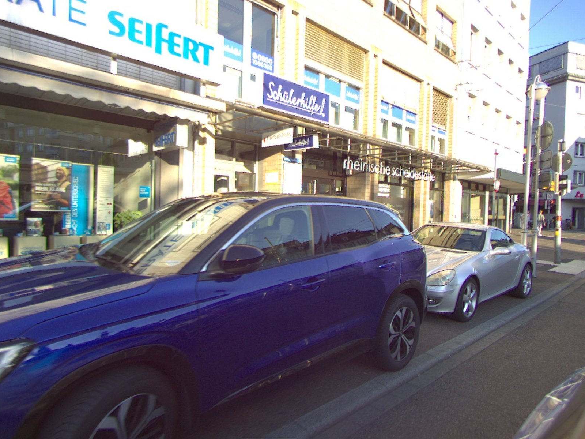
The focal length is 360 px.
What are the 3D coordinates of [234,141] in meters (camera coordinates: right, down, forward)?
(-1.50, -1.95, 9.31)

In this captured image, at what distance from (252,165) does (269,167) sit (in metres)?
0.51

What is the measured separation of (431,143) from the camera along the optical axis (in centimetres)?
1486

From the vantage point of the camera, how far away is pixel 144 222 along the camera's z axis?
293 cm

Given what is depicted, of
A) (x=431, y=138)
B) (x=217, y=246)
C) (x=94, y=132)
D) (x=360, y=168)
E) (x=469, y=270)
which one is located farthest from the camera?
(x=431, y=138)

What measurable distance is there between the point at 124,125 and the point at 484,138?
17536 mm

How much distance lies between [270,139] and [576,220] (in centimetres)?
4959

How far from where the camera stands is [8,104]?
5.27 metres

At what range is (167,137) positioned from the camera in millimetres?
6302

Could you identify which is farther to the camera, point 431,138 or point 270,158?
point 431,138

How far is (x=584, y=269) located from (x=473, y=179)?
826cm

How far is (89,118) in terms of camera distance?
6228mm

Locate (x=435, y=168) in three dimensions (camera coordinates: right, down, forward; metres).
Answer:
(6.03, -2.10, 15.90)

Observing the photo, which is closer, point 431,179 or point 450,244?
point 450,244

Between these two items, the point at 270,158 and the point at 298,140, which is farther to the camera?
the point at 270,158

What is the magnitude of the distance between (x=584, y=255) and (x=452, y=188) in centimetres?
503

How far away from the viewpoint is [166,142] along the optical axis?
637cm

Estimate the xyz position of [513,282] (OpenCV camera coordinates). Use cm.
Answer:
(371, 102, 644)

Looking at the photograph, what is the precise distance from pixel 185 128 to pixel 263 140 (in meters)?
2.41

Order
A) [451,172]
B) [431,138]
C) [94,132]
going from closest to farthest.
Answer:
1. [94,132]
2. [431,138]
3. [451,172]

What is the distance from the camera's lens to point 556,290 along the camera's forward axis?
7534 millimetres

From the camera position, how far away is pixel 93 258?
2.53m

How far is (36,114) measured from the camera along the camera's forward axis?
6.13m
